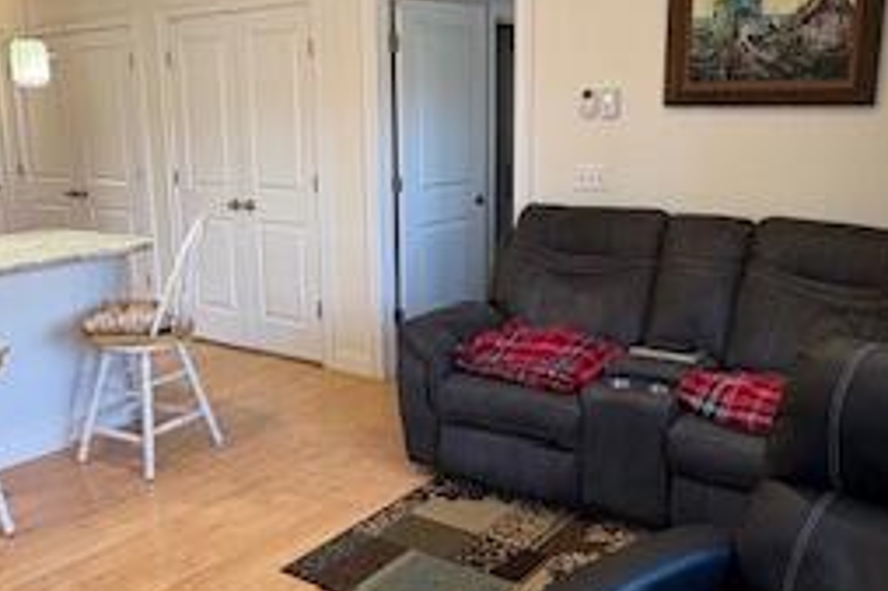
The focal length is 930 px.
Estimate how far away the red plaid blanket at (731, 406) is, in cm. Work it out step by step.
Edge pixels: (676, 392), (784, 399)
Physical size ≈ 34.2 cm
Apparent size = √((784 − 676)² + (399 − 392)²) = 108 px
Distance = focal length × physical size / apparent size = 930 × 34.2 / 108 = 294.5 cm
